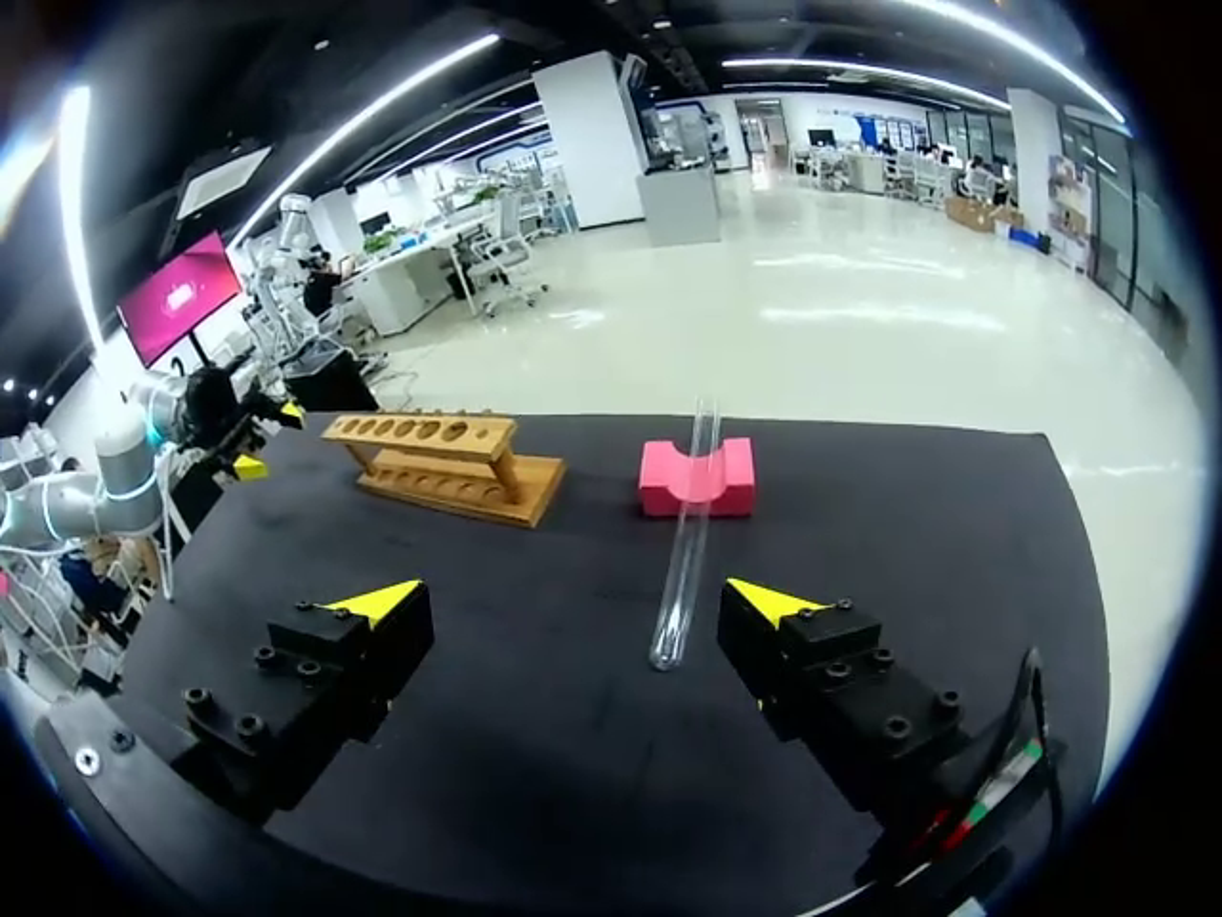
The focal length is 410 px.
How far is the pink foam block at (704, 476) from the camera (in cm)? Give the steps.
True size ≈ 7.8 cm
Opposite edges: (640, 476), (753, 476)
Size in pixels = 753 - 640 = 113 px
Distance from the camera = focal length * true size / size in pixels = 410 * 7.8 / 113 = 28.3 cm
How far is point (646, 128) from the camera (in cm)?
416.6
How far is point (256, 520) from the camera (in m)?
0.425
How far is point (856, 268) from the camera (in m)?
2.409
